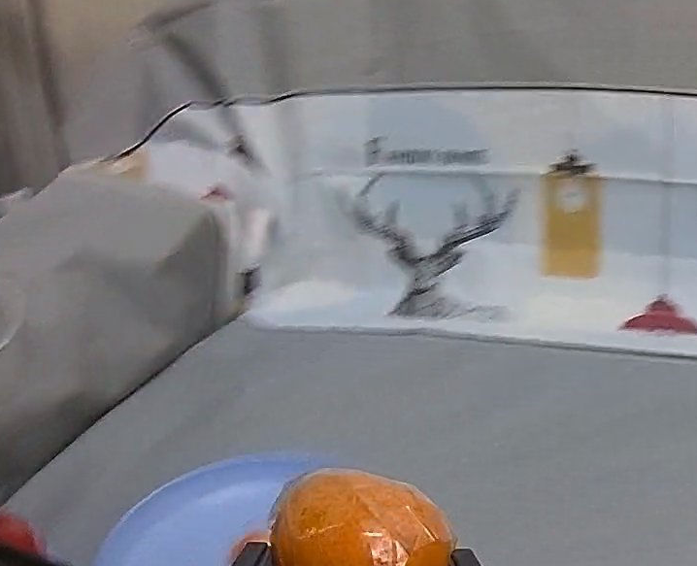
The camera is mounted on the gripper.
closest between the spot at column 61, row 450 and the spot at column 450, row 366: The spot at column 61, row 450
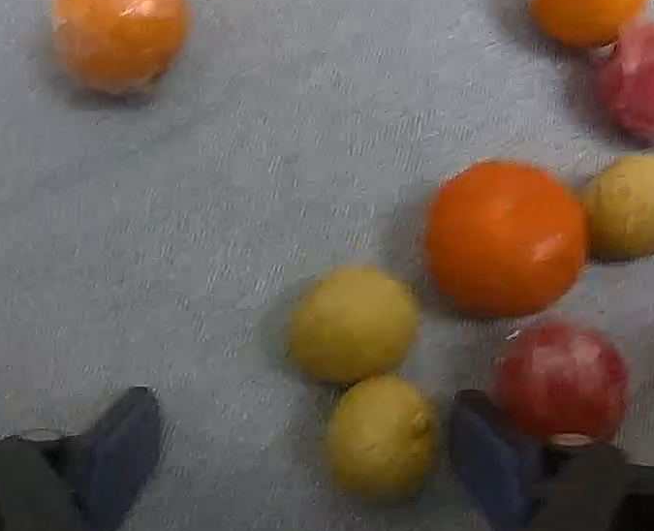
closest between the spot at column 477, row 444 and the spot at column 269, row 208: The spot at column 477, row 444
